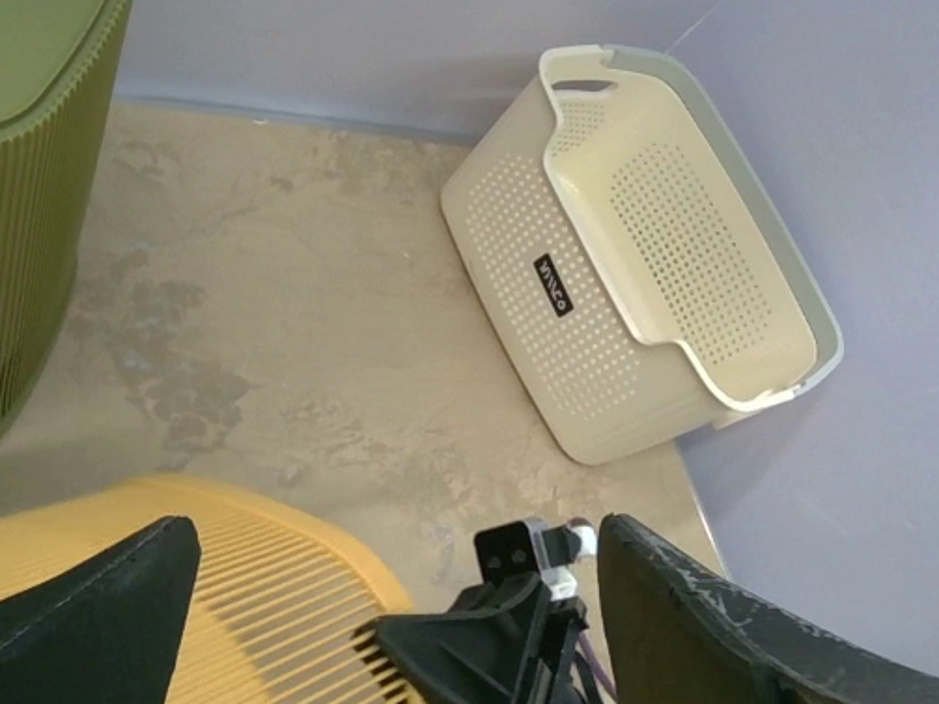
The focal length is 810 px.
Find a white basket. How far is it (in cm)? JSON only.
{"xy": [613, 295], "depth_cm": 70.2}
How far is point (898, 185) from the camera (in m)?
0.757
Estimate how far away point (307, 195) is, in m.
0.757
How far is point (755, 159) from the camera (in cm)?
86.4
